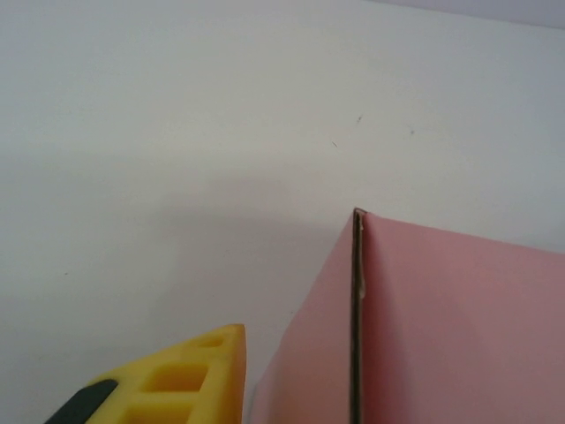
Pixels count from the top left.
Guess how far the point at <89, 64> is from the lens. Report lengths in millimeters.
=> 230 mm
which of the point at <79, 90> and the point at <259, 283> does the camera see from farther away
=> the point at <79, 90>
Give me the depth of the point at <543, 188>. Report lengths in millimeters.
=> 233 mm
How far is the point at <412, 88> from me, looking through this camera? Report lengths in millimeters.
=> 285 mm
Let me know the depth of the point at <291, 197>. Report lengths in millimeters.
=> 189 mm
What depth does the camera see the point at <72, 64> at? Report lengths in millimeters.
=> 228 mm
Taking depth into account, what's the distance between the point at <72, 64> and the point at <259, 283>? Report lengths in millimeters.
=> 197 mm
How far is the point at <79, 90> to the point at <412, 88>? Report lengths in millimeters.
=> 247 mm
